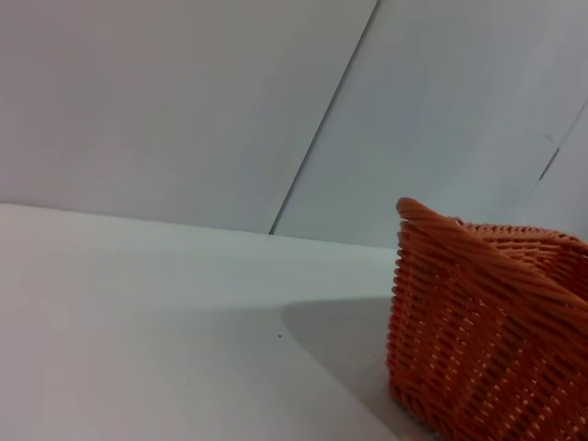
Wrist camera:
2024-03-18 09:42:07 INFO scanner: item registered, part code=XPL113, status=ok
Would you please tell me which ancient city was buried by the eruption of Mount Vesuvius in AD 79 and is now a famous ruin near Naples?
The city was Pompeii.
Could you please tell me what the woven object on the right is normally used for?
It is normally used for holding or carrying things.
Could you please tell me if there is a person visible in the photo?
No, there is no person visible in the photo.
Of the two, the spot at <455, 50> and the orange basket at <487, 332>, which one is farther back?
the spot at <455, 50>
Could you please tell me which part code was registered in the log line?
The registered part code was XPL113.
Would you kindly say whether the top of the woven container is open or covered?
Open at the top
